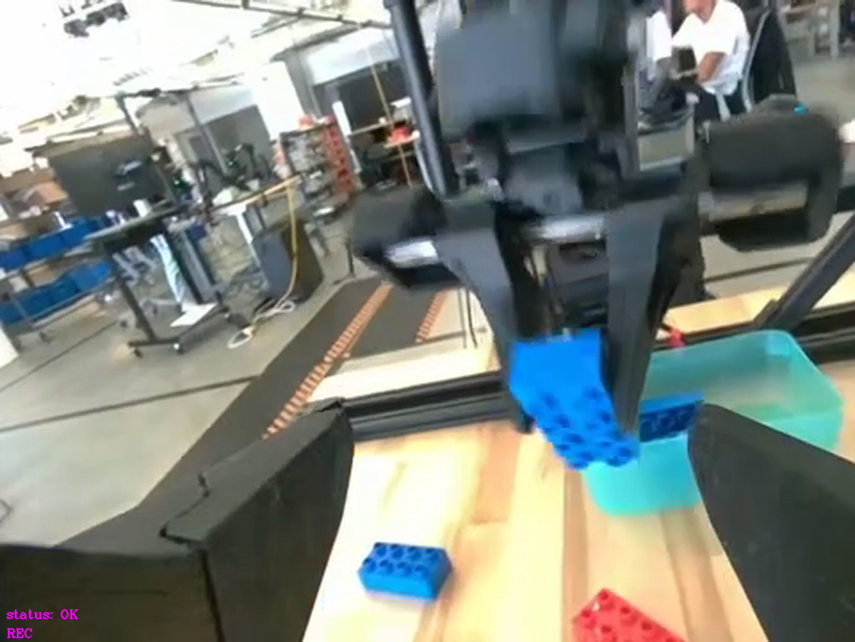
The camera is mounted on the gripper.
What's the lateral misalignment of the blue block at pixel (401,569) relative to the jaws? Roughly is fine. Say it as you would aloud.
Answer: left six centimetres
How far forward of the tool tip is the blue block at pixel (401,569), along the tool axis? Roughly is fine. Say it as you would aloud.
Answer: twenty-four centimetres
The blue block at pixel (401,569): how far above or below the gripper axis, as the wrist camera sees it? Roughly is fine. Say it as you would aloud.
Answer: down twenty-six centimetres
